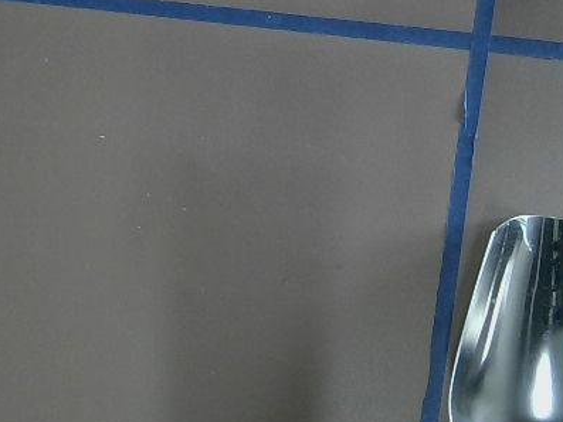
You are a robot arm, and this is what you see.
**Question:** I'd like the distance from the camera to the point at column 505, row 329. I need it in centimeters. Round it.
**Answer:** 35 cm

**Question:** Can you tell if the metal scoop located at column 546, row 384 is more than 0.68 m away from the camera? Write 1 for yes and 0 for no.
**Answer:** 0

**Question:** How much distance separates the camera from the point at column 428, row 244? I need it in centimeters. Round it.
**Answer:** 37 cm

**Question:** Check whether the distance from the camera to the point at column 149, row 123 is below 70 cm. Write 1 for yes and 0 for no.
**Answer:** 1

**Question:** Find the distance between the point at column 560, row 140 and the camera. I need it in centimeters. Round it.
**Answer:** 36 cm

